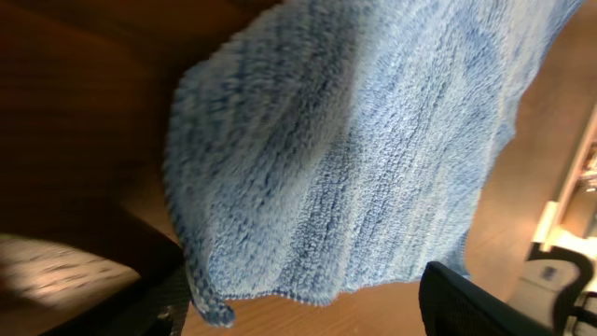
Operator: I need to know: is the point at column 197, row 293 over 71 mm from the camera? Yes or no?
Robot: yes
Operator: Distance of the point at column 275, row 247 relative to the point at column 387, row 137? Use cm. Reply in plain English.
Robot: Straight-line distance, the point at column 387, row 137 to the point at column 275, row 247: 7.6 cm.
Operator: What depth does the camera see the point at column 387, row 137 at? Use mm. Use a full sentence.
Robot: The distance from the camera to the point at column 387, row 137 is 149 mm.
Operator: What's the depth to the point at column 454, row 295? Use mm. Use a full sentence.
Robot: From the lens, the point at column 454, row 295 is about 73 mm away.
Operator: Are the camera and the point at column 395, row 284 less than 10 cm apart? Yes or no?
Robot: no
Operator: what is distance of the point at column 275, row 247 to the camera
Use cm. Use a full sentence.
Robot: The point at column 275, row 247 is at a depth of 12.0 cm.
